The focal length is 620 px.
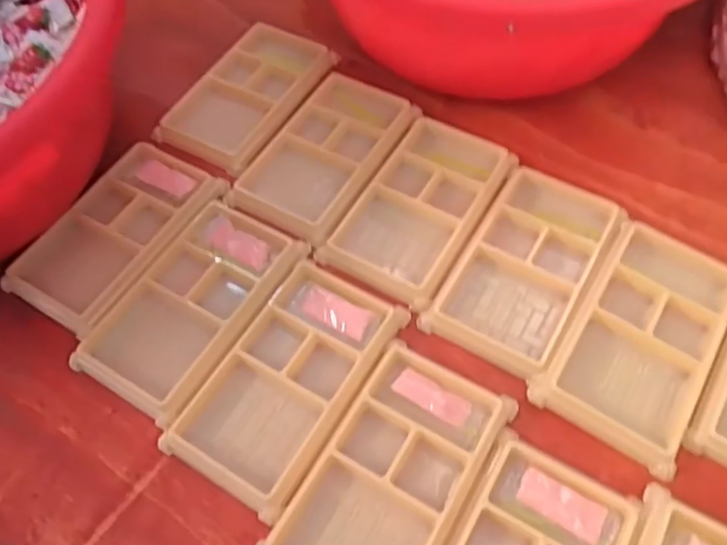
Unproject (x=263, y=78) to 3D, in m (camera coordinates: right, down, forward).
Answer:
(-0.076, -0.146, 0.467)

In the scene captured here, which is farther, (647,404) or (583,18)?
(583,18)

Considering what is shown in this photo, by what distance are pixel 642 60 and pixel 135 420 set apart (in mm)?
443

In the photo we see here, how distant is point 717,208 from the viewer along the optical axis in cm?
40.3

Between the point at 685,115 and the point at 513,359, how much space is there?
0.234 meters

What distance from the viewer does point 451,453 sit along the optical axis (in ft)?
1.072

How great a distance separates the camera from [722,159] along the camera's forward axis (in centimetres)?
42.3

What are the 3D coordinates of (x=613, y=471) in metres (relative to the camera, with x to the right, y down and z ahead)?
(0.130, 0.104, 0.325)

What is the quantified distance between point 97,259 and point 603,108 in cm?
36.7

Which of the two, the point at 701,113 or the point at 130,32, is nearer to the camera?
the point at 701,113

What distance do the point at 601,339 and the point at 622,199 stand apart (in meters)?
0.104

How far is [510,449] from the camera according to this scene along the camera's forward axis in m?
0.321

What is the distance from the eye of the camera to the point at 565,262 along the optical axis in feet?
1.261

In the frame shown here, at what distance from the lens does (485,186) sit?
40.3 centimetres

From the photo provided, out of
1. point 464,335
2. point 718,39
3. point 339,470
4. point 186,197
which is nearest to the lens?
point 339,470

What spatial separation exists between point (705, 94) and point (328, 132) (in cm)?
27.4

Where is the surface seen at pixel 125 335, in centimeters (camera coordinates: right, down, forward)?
(-13.9, 3.7, 36.2)

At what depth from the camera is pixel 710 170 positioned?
41.9cm

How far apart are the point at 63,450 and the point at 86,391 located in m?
0.033

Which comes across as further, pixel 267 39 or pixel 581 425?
pixel 267 39

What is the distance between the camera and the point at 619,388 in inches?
13.73

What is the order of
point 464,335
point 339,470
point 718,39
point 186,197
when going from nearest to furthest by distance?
1. point 339,470
2. point 464,335
3. point 186,197
4. point 718,39

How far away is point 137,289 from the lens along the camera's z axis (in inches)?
14.83
